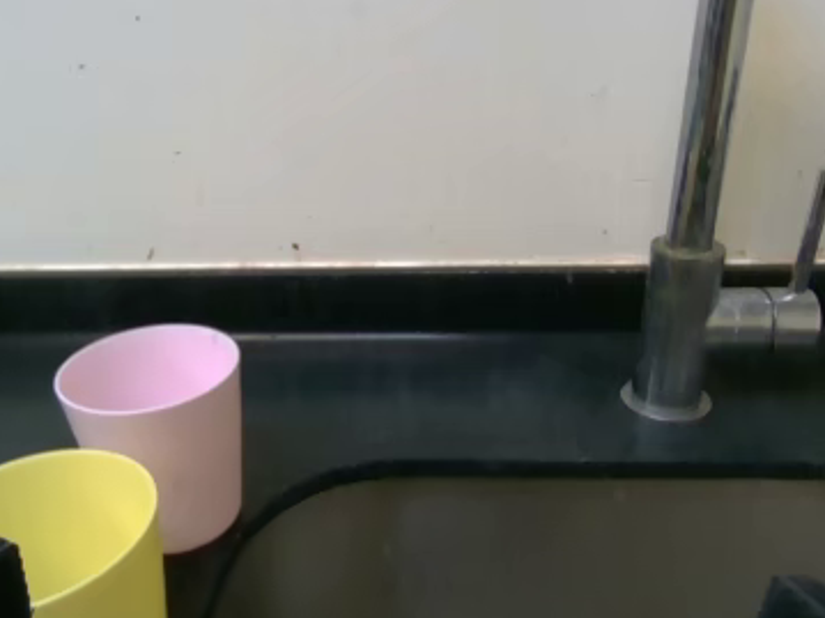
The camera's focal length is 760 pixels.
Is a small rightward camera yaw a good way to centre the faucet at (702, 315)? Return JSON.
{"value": "yes"}

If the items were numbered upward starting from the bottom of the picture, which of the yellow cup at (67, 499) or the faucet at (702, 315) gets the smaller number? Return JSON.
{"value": "the yellow cup"}

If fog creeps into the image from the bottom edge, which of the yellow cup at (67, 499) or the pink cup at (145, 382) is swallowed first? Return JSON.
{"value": "the yellow cup"}

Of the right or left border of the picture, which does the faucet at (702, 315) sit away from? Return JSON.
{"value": "left"}

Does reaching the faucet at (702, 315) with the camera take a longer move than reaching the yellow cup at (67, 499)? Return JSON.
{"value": "yes"}

